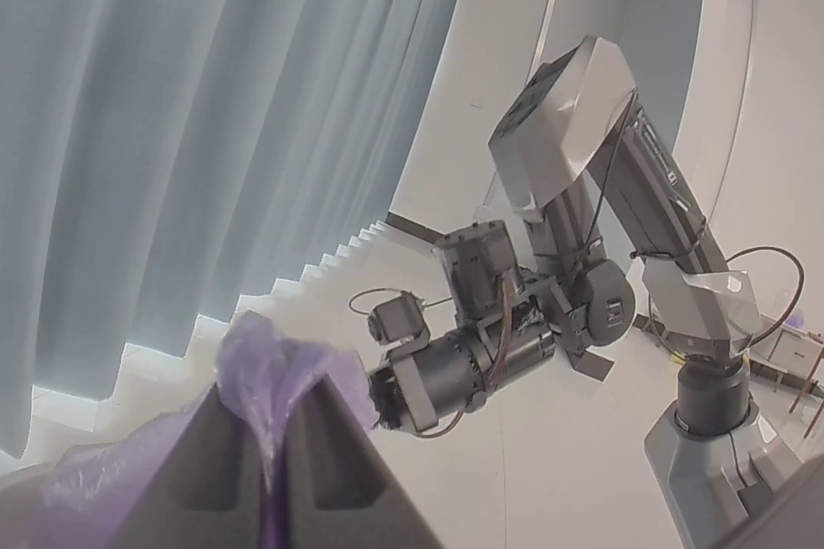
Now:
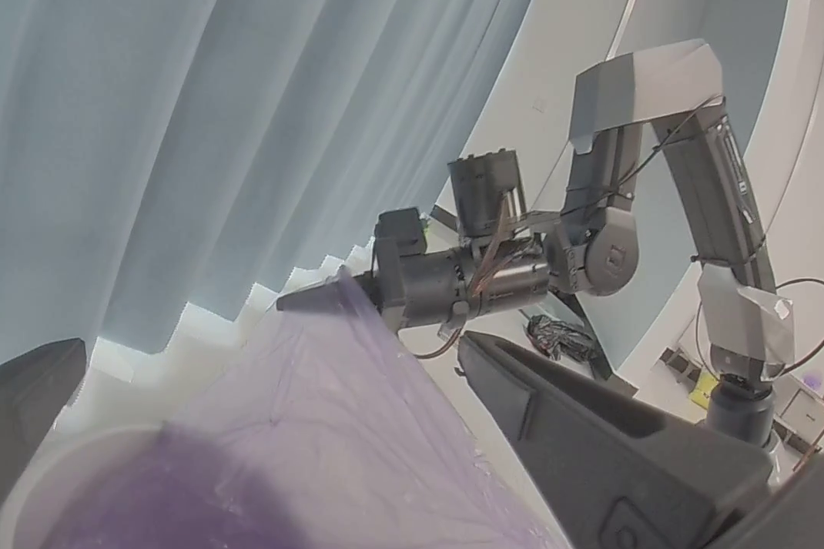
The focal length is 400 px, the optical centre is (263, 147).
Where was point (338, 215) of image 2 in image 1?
[280, 238]
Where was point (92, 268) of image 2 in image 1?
[13, 318]
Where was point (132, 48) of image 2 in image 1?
[19, 104]
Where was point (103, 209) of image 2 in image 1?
[14, 261]
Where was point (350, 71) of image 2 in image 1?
[257, 99]
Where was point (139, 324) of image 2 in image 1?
[82, 371]
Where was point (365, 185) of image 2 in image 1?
[304, 203]
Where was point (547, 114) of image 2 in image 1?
[485, 111]
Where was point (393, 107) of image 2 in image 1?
[317, 126]
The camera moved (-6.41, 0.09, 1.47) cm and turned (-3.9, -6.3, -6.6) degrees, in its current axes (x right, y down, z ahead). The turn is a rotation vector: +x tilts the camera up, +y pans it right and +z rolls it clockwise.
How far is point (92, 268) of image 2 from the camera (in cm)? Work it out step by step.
Same point in image 1: (13, 318)
Lens distortion: too large to triangulate
Estimated depth ~ 38.9 cm
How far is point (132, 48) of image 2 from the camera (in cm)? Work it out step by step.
Same point in image 1: (19, 104)
Lens distortion: too large to triangulate
Estimated depth ~ 33.0 cm
